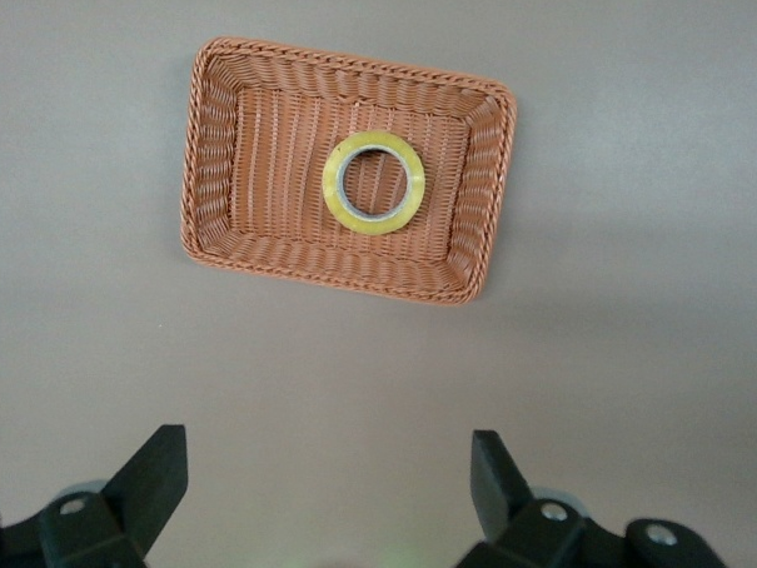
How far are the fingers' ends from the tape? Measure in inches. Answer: Roughly 17.7 in.
